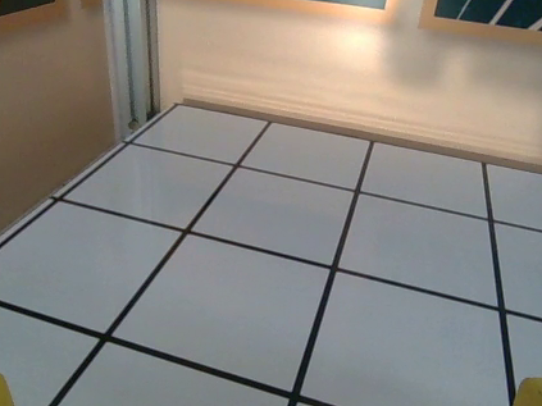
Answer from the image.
Input: In this picture, how far from the camera is the spot at (10, 233) in cm?
Output: around 31.6 centimeters
Input: The spot at (133, 372): more than 30 centimeters from the lens or not? Write 1 for yes and 0 for no.
Output: 0
Input: Which one is farther, camera-wise: the spot at (323, 46) or the spot at (69, 322)?
Output: the spot at (323, 46)
Input: camera distance: the spot at (55, 281) less than the spot at (253, 400)? Write 1 for yes and 0 for no.
Output: 0
Input: I want to know how far the spot at (73, 31) is from the camera. In cm, please.
Output: around 43.0 centimeters
